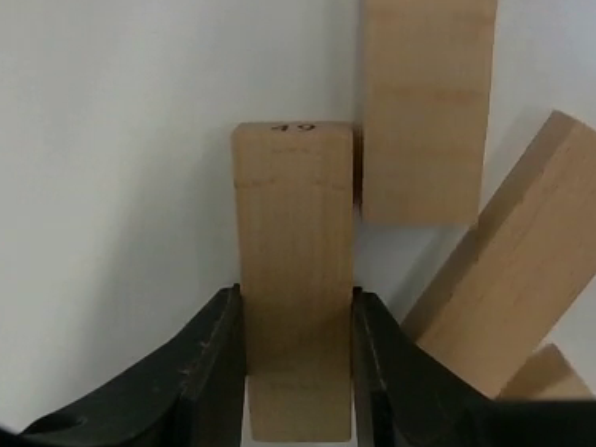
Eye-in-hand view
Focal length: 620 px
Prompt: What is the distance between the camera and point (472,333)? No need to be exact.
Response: about 5 in

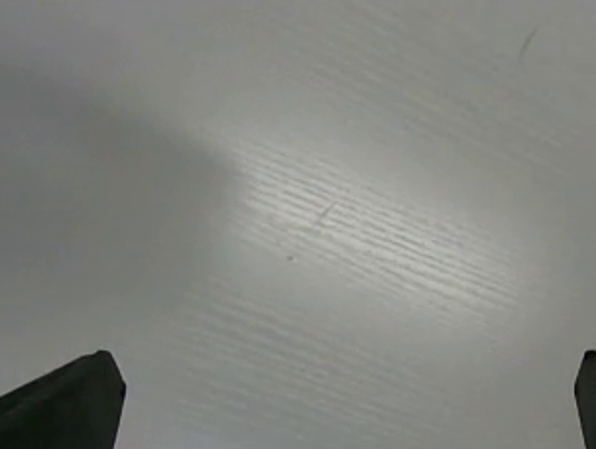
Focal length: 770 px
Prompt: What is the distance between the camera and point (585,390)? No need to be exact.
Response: about 5 in

